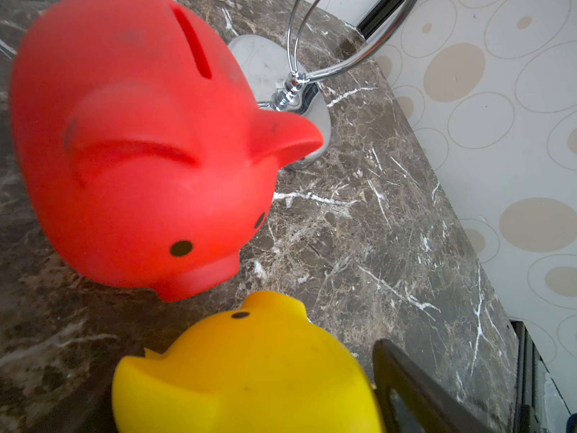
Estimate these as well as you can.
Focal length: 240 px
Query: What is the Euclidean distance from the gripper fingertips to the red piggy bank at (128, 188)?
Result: Around 0.073m to the red piggy bank.
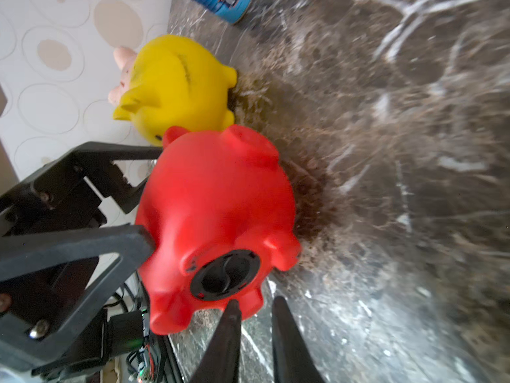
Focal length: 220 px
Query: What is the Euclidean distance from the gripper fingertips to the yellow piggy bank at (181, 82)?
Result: Around 0.190m to the yellow piggy bank at (181, 82).
